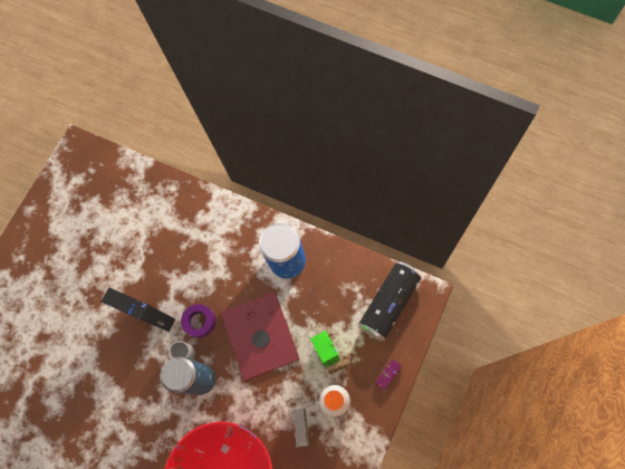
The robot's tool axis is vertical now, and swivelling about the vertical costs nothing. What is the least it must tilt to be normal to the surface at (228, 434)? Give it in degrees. around 59 deg
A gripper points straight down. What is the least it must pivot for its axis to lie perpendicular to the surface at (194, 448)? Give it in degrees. around 60 deg
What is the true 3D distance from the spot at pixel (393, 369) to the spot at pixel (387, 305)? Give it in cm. around 11.0cm
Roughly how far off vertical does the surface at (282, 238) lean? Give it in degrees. around 90 deg
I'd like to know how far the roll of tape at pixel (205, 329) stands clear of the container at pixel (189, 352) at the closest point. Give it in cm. around 1.4cm
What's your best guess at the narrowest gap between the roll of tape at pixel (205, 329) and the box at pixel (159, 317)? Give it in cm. around 1.4cm
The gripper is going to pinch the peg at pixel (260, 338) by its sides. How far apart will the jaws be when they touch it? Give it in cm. around 3.0cm
